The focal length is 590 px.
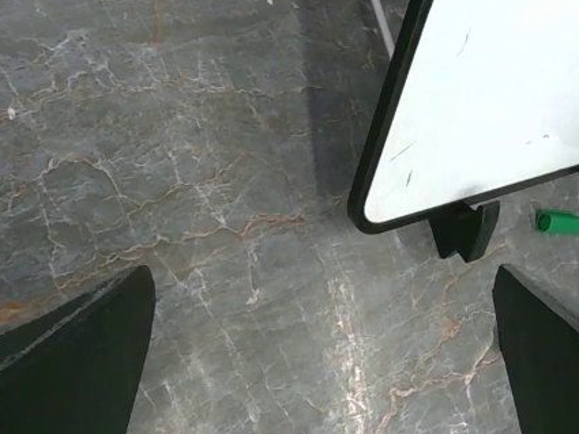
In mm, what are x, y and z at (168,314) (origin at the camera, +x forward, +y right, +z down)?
(213, -43, 35)

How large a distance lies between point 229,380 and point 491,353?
14.5 centimetres

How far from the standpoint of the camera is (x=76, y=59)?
0.214m

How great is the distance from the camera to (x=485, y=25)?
20.2 centimetres

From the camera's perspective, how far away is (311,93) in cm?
26.6

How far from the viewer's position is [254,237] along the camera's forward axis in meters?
0.237

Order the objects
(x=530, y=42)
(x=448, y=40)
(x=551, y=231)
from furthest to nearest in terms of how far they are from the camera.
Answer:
1. (x=551, y=231)
2. (x=530, y=42)
3. (x=448, y=40)

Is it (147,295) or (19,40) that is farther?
(19,40)

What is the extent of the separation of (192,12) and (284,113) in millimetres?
55

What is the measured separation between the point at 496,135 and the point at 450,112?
4.3cm

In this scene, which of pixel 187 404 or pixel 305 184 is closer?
pixel 187 404

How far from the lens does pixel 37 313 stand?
192mm

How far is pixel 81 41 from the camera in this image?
0.707 feet

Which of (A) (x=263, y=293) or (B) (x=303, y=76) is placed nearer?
(A) (x=263, y=293)

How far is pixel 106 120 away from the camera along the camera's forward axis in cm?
21.5

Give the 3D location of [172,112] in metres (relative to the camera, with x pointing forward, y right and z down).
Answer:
(0.229, -0.044, -0.040)

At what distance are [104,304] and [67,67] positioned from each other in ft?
0.400

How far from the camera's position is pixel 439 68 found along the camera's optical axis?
0.203 m

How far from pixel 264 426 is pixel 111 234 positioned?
91mm

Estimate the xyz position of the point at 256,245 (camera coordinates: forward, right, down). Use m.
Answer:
(0.237, -0.013, 0.011)

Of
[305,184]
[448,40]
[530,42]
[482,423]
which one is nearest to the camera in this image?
[448,40]

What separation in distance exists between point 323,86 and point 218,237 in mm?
90

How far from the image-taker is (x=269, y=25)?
261 millimetres
